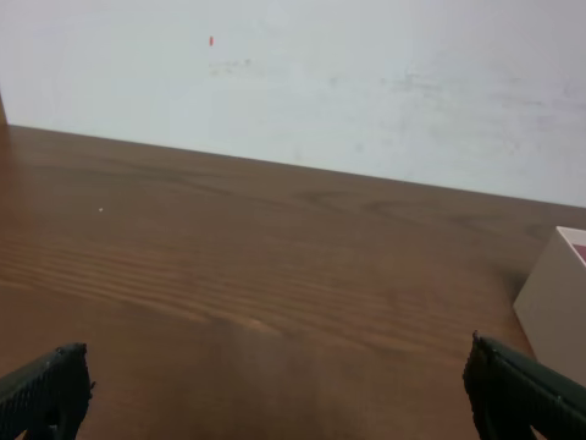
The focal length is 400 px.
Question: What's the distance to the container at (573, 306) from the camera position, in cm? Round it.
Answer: around 30 cm

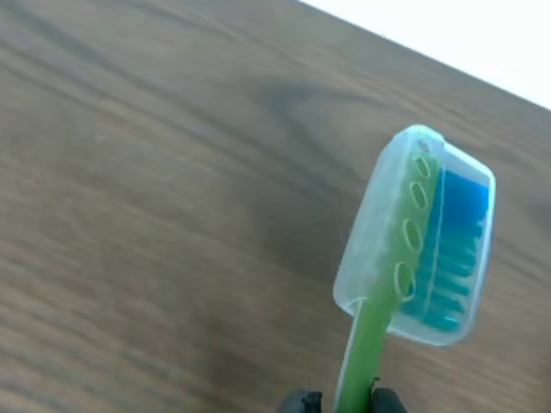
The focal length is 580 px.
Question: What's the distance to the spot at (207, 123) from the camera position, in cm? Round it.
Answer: around 36 cm

